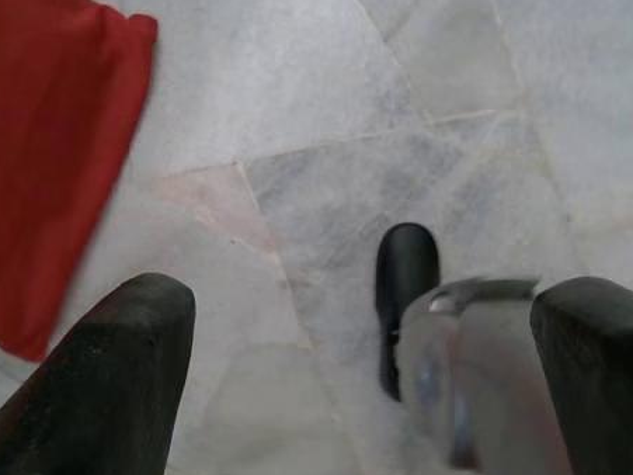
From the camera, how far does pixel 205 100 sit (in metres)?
0.632

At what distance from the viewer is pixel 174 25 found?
630 millimetres

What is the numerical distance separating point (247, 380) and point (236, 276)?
4.68 inches

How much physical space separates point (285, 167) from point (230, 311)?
0.171 metres

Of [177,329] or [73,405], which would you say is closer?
[73,405]

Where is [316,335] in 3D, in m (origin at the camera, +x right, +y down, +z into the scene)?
(-0.001, 0.110, 0.639)

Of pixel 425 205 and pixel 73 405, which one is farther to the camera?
pixel 425 205

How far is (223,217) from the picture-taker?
2.090ft

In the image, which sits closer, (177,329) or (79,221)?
(177,329)

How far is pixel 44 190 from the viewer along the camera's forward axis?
1.900 feet

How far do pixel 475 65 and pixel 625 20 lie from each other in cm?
16.8

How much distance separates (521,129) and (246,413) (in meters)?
0.441

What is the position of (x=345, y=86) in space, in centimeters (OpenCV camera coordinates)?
(3.2, -16.4, 62.9)

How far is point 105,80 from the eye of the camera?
60.5 centimetres

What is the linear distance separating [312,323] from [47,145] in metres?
0.328

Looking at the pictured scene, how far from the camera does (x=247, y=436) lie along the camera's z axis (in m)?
0.644

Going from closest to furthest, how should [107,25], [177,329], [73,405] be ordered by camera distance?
[73,405] < [177,329] < [107,25]

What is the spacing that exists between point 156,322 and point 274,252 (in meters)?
0.556

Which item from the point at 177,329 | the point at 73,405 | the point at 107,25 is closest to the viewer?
the point at 73,405

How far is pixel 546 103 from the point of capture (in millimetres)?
626

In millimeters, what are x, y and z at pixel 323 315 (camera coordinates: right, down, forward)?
(7, 87, 639)

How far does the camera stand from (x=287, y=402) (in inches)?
25.27

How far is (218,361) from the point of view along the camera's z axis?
64.1 centimetres
